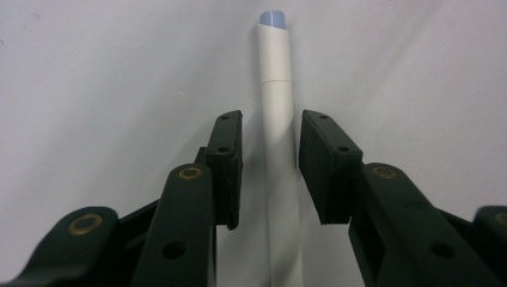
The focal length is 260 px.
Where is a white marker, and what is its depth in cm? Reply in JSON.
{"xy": [279, 138], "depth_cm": 10.4}
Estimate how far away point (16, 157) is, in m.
0.117
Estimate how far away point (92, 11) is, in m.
0.116
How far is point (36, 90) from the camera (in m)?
0.117
